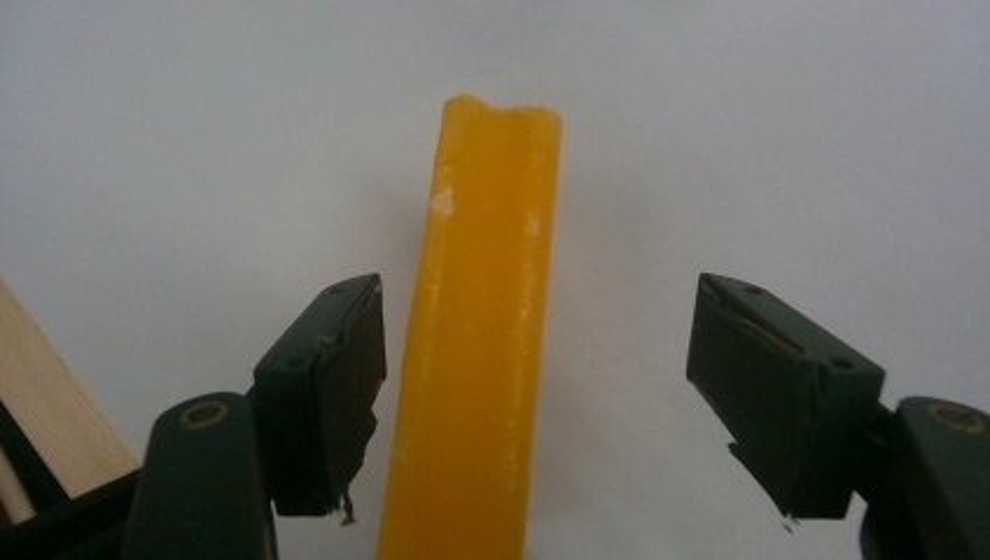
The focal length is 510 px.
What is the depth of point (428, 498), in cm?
9.9
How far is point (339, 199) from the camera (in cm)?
18.2
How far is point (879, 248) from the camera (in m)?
0.181
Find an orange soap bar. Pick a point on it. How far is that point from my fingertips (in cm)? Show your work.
Where the fingertips would meet: at (533, 318), depth ≈ 11.2 cm
Orange soap bar: at (458, 472), depth ≈ 10.0 cm
Forward = object depth - fingertip depth = 10.0 - 11.2 = -1.2 cm
Right of the fingertips ≈ -1.6 cm
Down from the fingertips ≈ 3.0 cm
Total distance = √(forward² + right² + down²) = √((-1.2)² + (-1.6)² + 3.0²) = 3.6 cm
